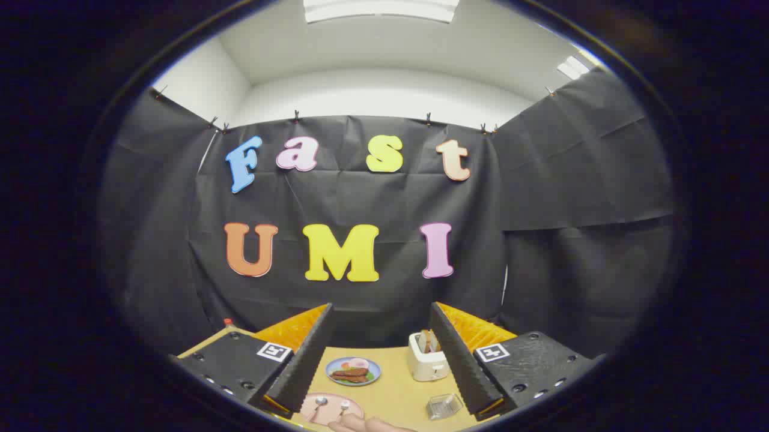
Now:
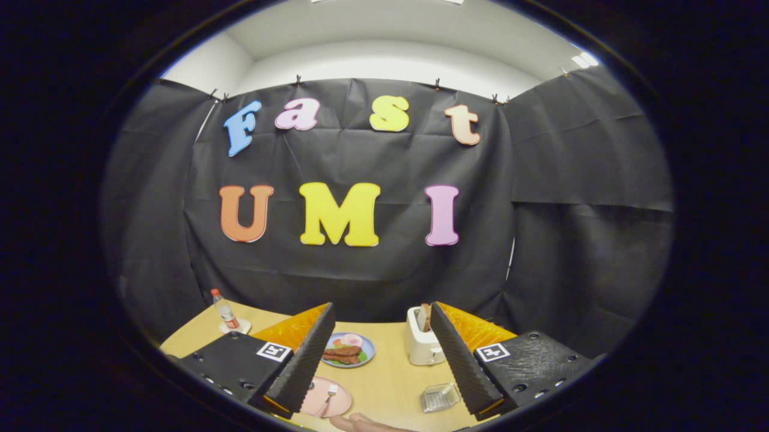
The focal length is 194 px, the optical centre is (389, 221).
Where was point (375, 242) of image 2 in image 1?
[375, 278]
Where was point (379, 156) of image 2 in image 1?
[376, 197]
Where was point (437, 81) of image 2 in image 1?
[428, 116]
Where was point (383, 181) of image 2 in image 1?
[381, 222]
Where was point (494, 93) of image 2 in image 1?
[483, 123]
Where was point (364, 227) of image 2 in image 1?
[365, 265]
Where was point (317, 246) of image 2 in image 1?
[321, 282]
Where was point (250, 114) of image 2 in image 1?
[251, 150]
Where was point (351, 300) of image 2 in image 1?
[356, 329]
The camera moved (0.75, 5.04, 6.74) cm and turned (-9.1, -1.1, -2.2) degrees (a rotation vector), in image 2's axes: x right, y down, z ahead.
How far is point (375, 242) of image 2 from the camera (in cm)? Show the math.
Same point in image 1: (375, 278)
Lens distortion: too large to triangulate
Estimated depth ≈ 80.6 cm
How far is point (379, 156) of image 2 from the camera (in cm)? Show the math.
Same point in image 1: (376, 197)
Lens distortion: too large to triangulate
Estimated depth ≈ 76.8 cm
